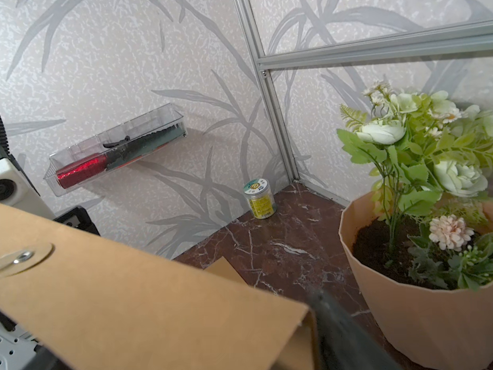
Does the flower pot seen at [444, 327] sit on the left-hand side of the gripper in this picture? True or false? False.
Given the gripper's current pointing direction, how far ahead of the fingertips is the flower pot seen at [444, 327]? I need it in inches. Close to 5.3 in.
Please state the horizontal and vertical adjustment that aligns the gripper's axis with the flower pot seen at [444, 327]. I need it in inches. Go 11.1 in right and 9.1 in down.
